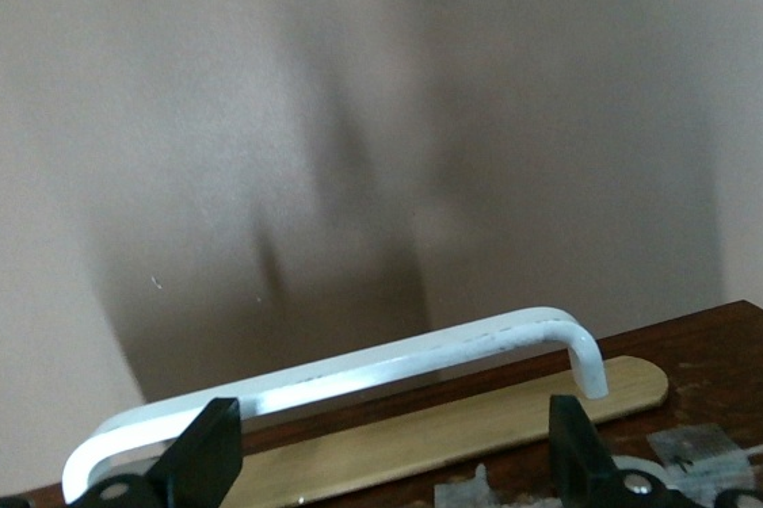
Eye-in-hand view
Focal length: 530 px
(1) How far do I shift left or right to line up with the handle seen at x=145, y=426?
Solution: 7.3 cm left.
(2) depth of the handle seen at x=145, y=426
Solution: Approx. 15.4 cm.
